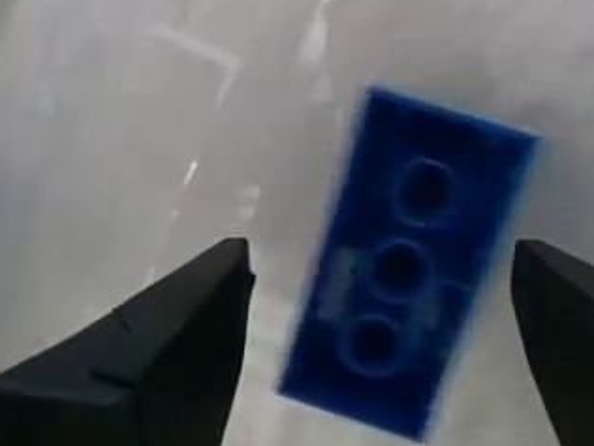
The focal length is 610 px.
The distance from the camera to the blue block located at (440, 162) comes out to 0.112 m.
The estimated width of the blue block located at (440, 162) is 0.031 m.
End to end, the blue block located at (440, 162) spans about 0.065 m.
